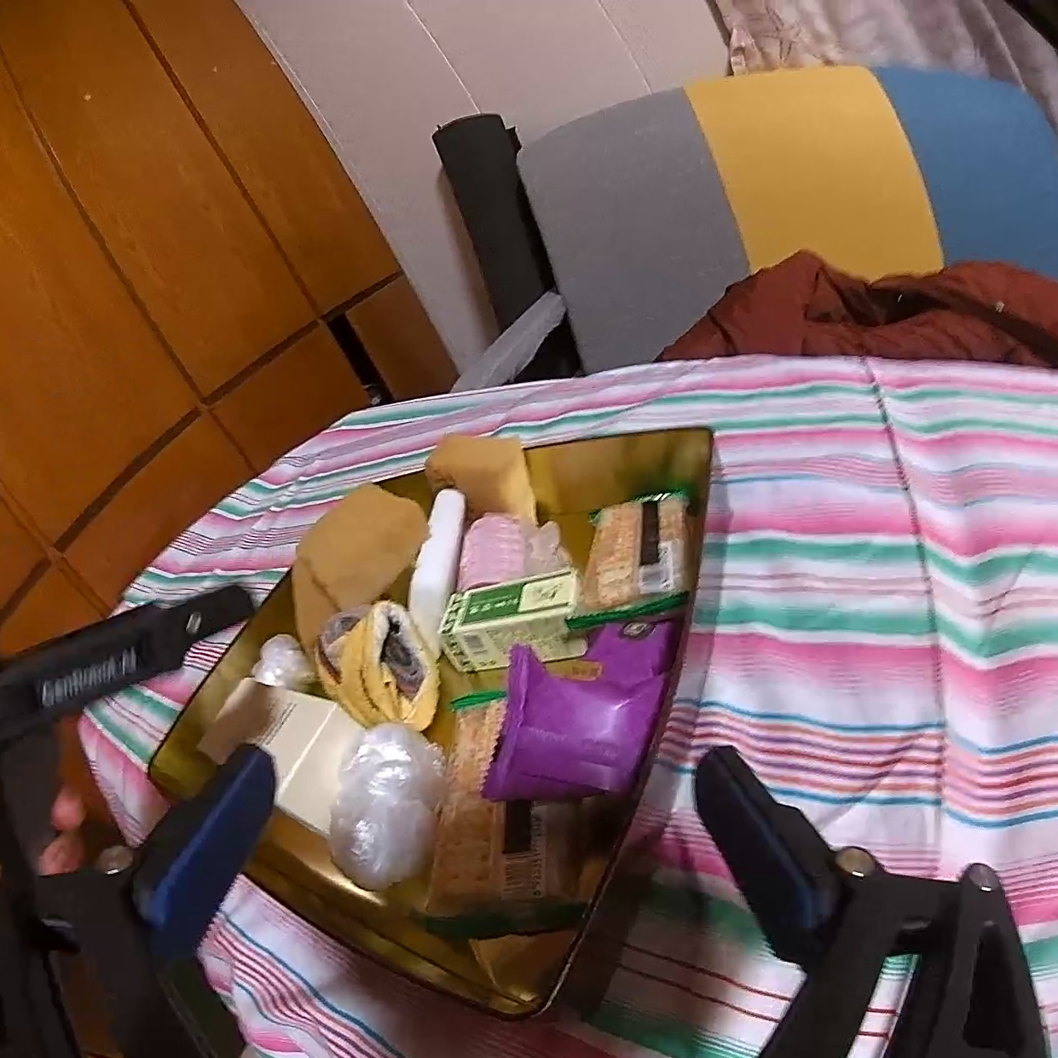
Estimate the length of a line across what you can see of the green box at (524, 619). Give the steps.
Physical size ≈ 6.6 cm
Opposite edges: (440, 632), (573, 613)
Apparent size = √((573 - 440)² + (632 - 613)²) = 134 px
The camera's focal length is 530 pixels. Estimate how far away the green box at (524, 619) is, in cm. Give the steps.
Depth = focal length · physical size / apparent size = 530 · 6.6 / 134 = 26.1 cm
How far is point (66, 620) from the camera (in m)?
0.621
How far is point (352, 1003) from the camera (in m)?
0.163
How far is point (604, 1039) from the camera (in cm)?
12.1
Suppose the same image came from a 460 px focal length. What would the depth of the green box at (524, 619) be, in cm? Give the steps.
Depth = focal length · physical size / apparent size = 460 · 6.6 / 134 = 22.7 cm
